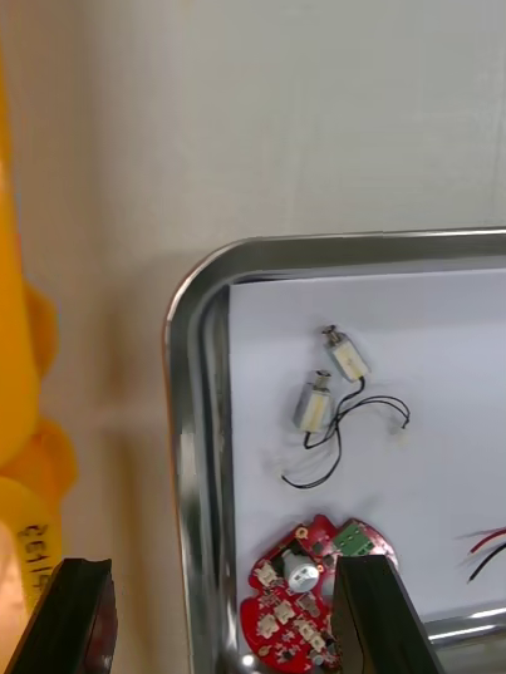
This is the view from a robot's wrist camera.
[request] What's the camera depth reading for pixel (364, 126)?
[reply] 21.1 centimetres
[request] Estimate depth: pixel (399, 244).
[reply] 19.4 centimetres
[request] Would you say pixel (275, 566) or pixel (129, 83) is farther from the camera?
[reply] pixel (275, 566)
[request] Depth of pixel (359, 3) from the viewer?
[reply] 19.7 centimetres
